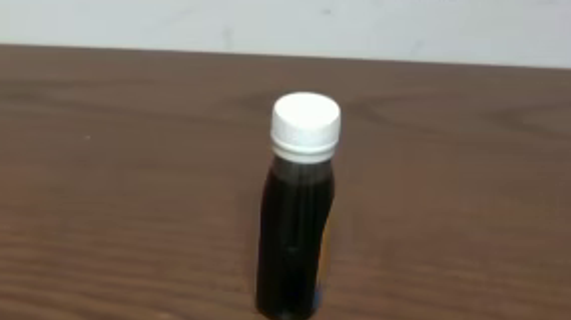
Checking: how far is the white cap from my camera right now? Approximately 0.281m
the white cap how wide Approximately 0.029m
